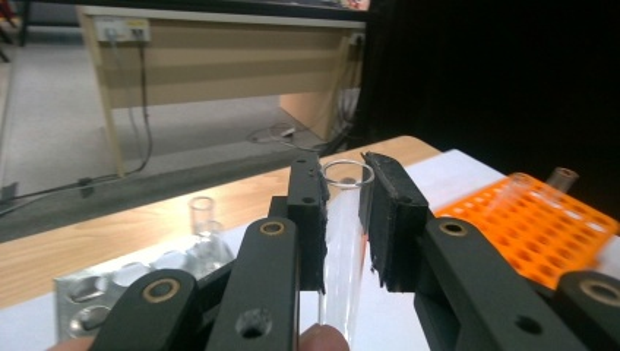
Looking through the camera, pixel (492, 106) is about 1111 mm away.
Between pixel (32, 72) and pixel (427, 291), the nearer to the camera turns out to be pixel (427, 291).
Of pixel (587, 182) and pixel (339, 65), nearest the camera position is pixel (587, 182).
